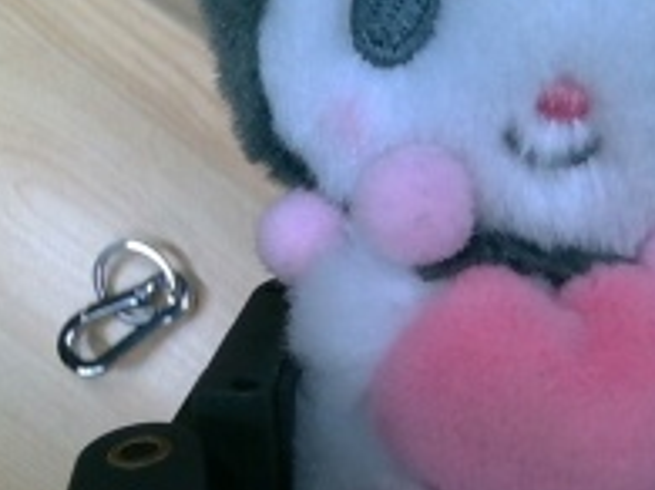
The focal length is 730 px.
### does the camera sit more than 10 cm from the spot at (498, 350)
no

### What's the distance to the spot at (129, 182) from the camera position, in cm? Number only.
26.5

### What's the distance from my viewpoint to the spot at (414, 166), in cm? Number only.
6.4

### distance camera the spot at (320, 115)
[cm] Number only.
7.0

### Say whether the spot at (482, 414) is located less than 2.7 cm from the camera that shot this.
no

